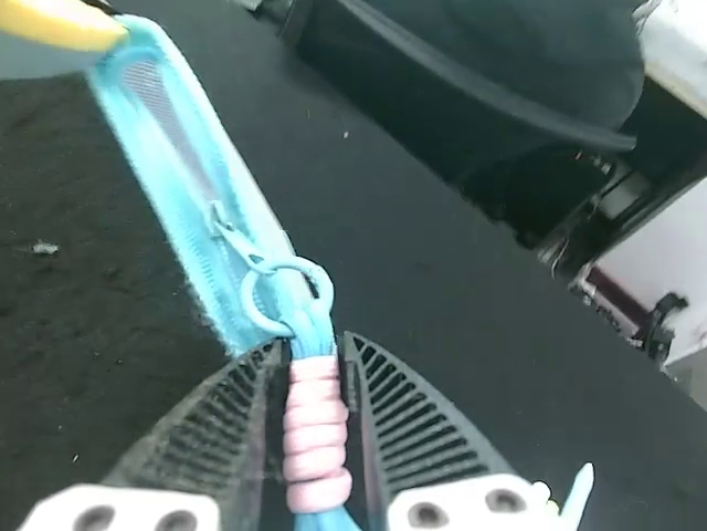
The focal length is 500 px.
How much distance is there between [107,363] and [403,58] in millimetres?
388

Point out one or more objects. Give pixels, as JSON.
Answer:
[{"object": "zipper ring", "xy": [277, 300]}, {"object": "pink pull cord", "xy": [315, 425]}]

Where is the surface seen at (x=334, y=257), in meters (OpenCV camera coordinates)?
(-0.010, -0.002, 0.381)

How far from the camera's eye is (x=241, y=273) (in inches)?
5.73

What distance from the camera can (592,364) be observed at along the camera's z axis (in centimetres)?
42.0

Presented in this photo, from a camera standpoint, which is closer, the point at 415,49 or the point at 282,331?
the point at 282,331

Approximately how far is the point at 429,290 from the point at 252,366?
0.302m

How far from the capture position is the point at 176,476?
80mm

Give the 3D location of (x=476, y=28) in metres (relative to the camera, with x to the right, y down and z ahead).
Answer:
(0.131, -0.234, 0.507)

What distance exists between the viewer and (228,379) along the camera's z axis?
0.104 metres

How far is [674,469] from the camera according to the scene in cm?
38.7

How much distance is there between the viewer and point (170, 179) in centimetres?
16.4

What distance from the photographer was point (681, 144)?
3.643ft

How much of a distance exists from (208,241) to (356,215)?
10.71 inches

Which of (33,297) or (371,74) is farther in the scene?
(371,74)

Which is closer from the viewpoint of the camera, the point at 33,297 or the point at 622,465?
the point at 33,297

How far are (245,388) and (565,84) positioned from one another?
0.540 meters

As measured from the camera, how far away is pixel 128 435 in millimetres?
260
